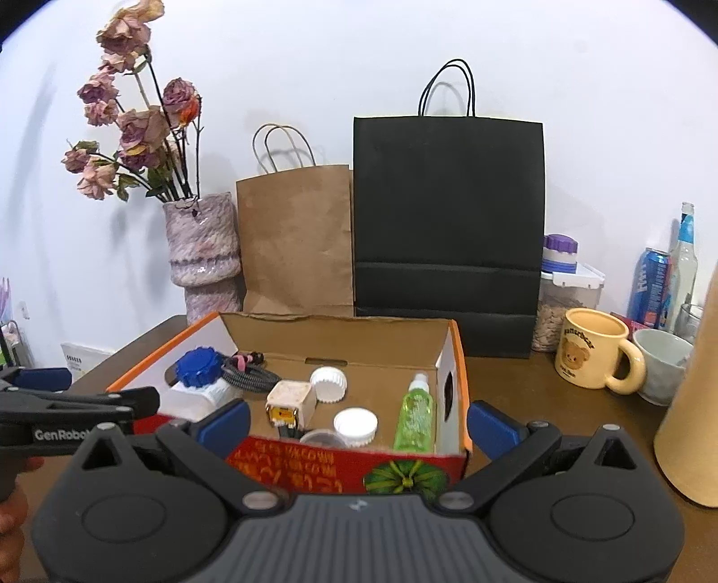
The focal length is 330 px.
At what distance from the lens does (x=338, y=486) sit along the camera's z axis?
0.23m

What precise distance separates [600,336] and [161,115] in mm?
654

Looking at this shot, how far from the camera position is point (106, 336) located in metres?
0.80

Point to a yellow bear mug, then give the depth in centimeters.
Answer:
[593, 354], 33.8 centimeters

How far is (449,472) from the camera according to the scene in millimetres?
199

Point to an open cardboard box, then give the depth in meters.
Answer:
(458, 372), 0.293 meters

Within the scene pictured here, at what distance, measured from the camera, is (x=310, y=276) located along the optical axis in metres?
0.51

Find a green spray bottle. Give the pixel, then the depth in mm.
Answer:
[416,415], 293 mm

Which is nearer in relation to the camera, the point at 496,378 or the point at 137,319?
the point at 496,378

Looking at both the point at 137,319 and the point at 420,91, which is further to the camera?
the point at 137,319

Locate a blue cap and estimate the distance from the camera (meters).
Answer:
[198,360], 0.326 meters

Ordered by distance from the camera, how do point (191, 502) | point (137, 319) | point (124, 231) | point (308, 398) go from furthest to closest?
point (137, 319) > point (124, 231) > point (308, 398) > point (191, 502)

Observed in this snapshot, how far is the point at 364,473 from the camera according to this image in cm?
21.2

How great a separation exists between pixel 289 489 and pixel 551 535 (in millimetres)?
238

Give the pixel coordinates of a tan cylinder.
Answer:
[691,404]

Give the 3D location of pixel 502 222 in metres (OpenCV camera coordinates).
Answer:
(0.180, -0.129, 0.386)

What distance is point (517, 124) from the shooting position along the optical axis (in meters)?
0.33

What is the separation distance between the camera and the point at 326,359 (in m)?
0.45

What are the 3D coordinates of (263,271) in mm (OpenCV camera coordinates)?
(-165, -88, 542)

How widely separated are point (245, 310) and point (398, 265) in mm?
293

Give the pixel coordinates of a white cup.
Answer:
(664, 368)

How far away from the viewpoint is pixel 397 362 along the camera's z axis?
1.415 feet

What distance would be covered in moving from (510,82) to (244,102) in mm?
467
